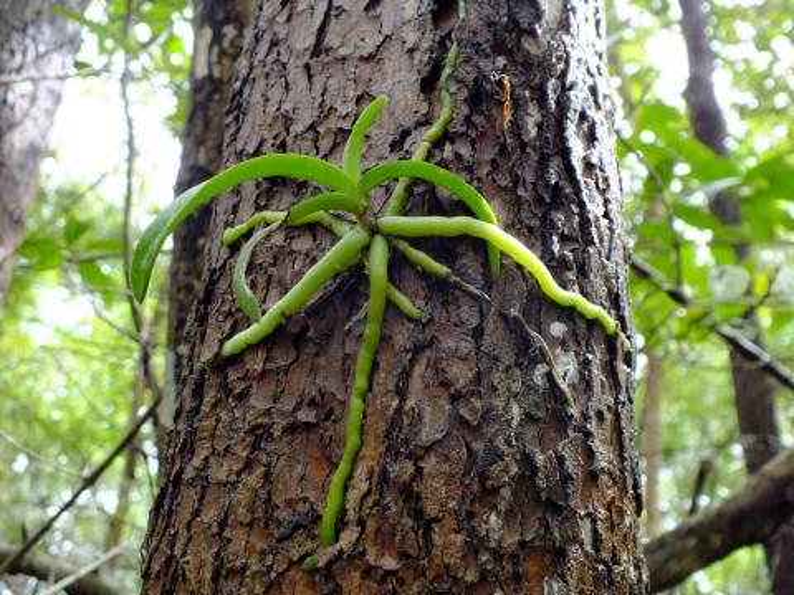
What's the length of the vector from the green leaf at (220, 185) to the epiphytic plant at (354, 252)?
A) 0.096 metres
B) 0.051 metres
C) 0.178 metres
B) 0.051 metres
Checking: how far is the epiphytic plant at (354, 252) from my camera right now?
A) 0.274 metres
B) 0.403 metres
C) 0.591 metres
B) 0.403 metres
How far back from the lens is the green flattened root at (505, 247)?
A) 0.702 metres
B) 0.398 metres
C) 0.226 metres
B) 0.398 metres
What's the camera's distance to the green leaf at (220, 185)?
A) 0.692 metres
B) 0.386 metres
B) 0.386 metres
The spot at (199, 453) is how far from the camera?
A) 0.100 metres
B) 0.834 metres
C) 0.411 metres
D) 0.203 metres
C) 0.411 metres
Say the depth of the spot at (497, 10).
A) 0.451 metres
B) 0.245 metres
A) 0.451 metres
